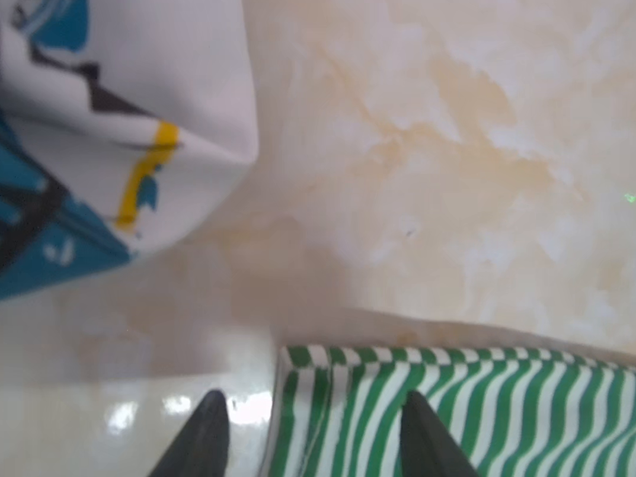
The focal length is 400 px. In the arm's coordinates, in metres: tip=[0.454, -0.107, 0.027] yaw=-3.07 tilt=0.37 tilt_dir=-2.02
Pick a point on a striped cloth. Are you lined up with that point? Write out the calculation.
Striped cloth: at (612, 453)
Where the gripper would land: (298, 371)
Error right in the picture ≈ 0.113 m
Error up in the picture ≈ -0.043 m
Picture right, in the arm's axes = (cos(yaw), sin(yaw)) = (cos(-3.07), sin(-3.07)) = (-0.997, -0.072)
Picture up, in the arm's axes = (-sin(yaw), cos(yaw)) = (0.072, -0.997)
Move = error right × picture right + error up × picture up = 0.113 × (-0.997, -0.072) + (-0.043) × (0.072, -0.997) = (-0.116, 0.035) m
Goal = tip + move = (0.454, -0.107) + (-0.116, 0.035) = (0.338, -0.072) m
Distance to move = √((-0.116)² + 0.035²) = 0.121 m
Lined up (within 0.02 m)? 0.121 ≥ 0.02, so no
